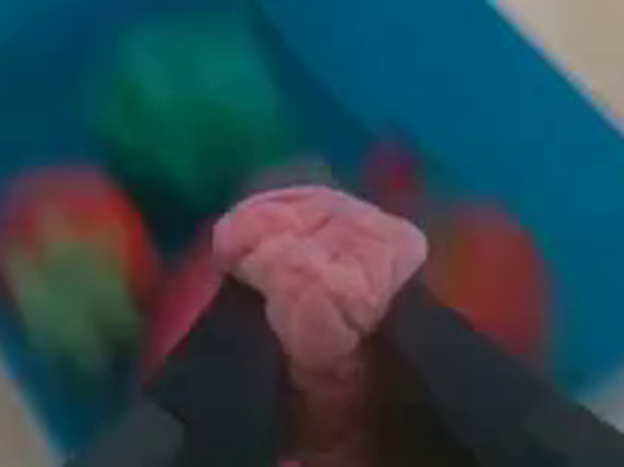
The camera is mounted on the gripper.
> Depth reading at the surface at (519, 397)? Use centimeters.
~7.6 cm.
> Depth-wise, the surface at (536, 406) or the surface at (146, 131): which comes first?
The surface at (536, 406).
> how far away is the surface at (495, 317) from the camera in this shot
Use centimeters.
~20.9 cm.
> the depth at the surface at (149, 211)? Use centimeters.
~22.6 cm.
